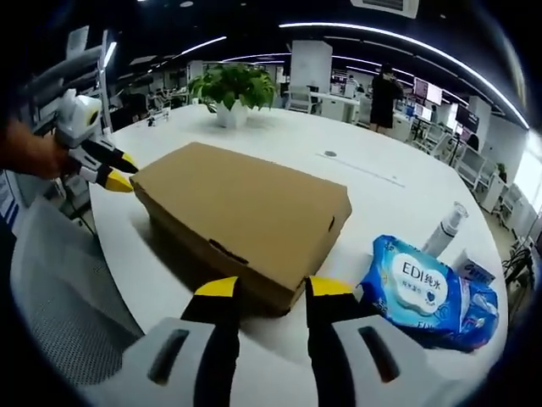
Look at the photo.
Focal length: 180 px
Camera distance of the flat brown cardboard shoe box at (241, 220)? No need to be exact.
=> 0.16 metres.
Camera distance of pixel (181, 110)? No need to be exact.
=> 1.28 metres.
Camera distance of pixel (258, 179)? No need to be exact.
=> 0.21 metres.
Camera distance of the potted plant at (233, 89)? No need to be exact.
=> 0.58 metres.
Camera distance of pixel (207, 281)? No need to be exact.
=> 0.20 metres.
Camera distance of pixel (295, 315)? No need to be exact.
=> 0.17 metres.
